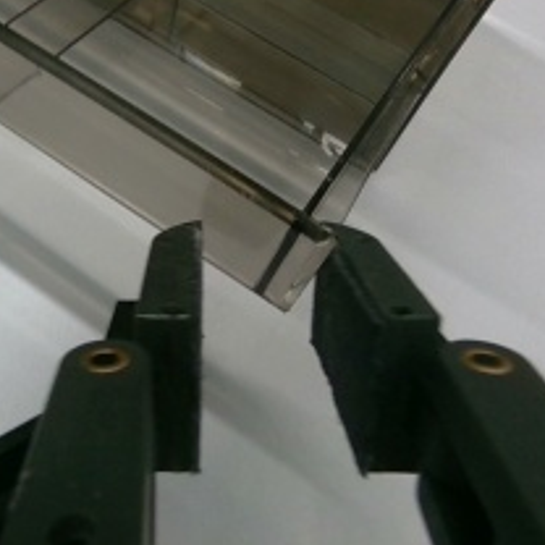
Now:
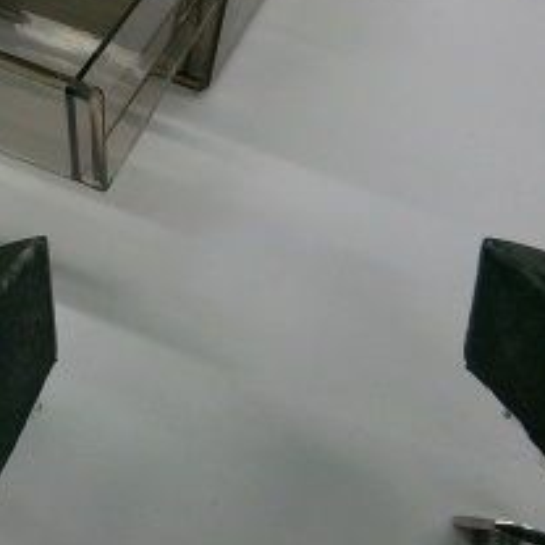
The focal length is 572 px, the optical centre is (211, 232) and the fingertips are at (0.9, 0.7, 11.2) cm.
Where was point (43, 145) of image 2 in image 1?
[237, 256]
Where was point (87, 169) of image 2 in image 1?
[277, 288]
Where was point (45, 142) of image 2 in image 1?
[241, 255]
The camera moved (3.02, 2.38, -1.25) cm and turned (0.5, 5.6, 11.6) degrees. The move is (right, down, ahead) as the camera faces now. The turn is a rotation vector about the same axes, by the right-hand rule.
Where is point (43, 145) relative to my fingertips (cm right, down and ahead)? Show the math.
Match in image 1: (237, 256)
Lens distortion: small
With the camera's turn undone = (237, 256) rotated by (-0.5, -5.6, -11.6) degrees = (186, 261)
Disparity in x = 186 − 43 = 143 px
Pixels from centre = 186 − 211 = -25 px
Depth = (focal length × move right − pixels from centre × move ahead) ÷ disparity = (572 × 3.02 − (-25) × (-1.25)) ÷ 143 = (1727.44 − 31.25) ÷ 143 = 1696.19 ÷ 143 = 11.9 cm
Right of the camera = (x − centre x) × depth ÷ focal length = (43 − 211) × 11.9 ÷ 572 = -3.5 cm
Down from the camera = (y − centre y) × depth ÷ focal length = (145 − 232) × 11.9 ÷ 572 = -1.8 cm
From the fingertips = (right, down, depth) − fingertips = (-3.5, -1.8, 11.9) − (0.9, 0.7, 11.2) = (-4.4, -2.5, 0.7) cm
Between the fingers? no
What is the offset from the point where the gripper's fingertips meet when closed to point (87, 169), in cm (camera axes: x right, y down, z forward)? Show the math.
Match in image 1: (277, 288)
Lens distortion: small
With the camera's turn undone = (277, 288) rotated by (-0.5, -5.6, -11.6) degrees = (232, 284)
Disparity in x = 232 − 87 = 145 px
Pixels from centre = 232 − 211 = 21 px
Depth = (focal length × move right − pixels from centre × move ahead) ÷ disparity = (572 × 3.02 − 21 × (-1.25)) ÷ 145 = (1727.44 − (-26.25)) ÷ 145 = 1753.69 ÷ 145 = 12.1 cm
Right of the camera = (x − centre x) × depth ÷ focal length = (87 − 211) × 12.1 ÷ 572 = -2.6 cm
Down from the camera = (y − centre y) × depth ÷ focal length = (169 − 232) × 12.1 ÷ 572 = -1.3 cm
From the fingertips = (right, down, depth) − fingertips = (-2.6, -1.3, 12.1) − (0.9, 0.7, 11.2) = (-3.5, -2.0, 0.9) cm
Between the fingers? maybe
